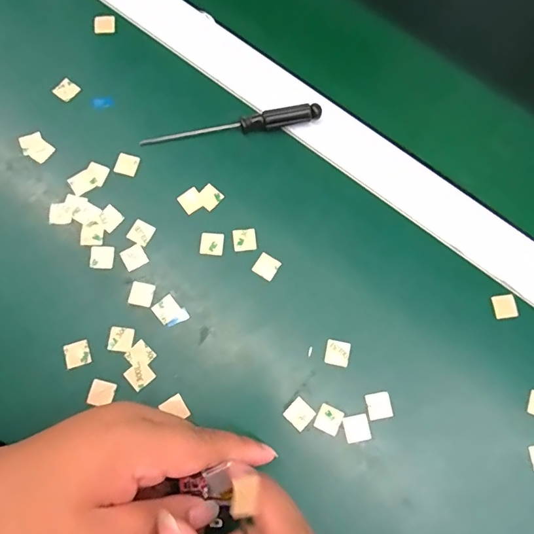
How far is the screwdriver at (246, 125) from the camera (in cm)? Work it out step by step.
Edges: (140, 145), (321, 110)
Real span across the view ~ 13.5 cm
Apparent span = sqrt((321 - 140)**2 + (145 - 110)**2) = 184 px
Focal length ~ 450 px
Distance = focal length * real span / apparent span = 450 * 13.5 / 184 = 33.0 cm
